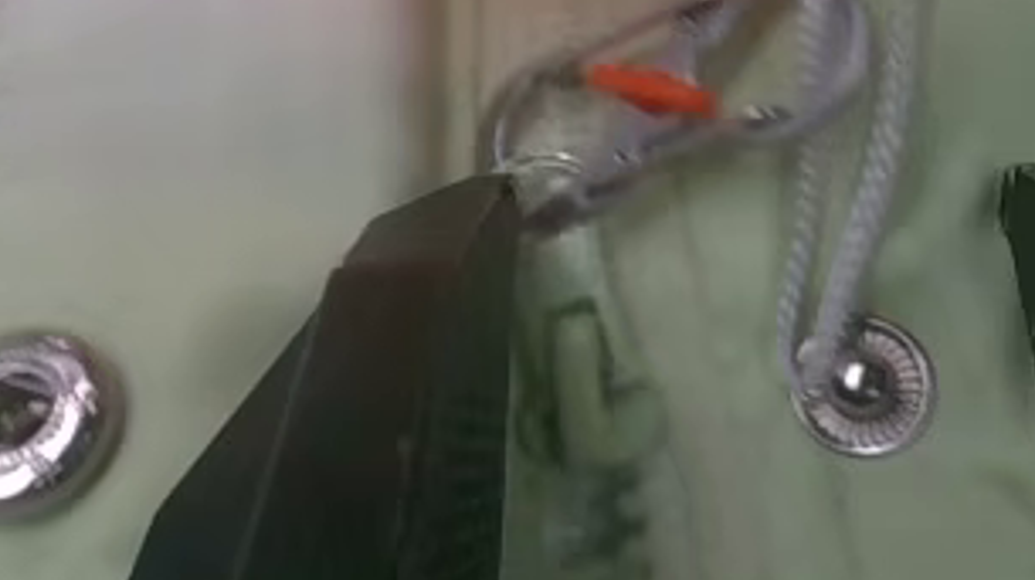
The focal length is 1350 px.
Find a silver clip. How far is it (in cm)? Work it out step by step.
Position in the image: (666, 89)
Endpoints: (644, 14), (706, 150)
Span in pixels = √((706 − 644)² + (150 − 14)²) = 149 px
Physical span ≈ 1.2 cm
Depth = focal length × physical span ÷ span in pixels = 1350 × 1.2 ÷ 149 = 10.9 cm
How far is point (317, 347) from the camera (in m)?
0.074
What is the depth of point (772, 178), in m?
0.104
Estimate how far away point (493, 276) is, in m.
0.088
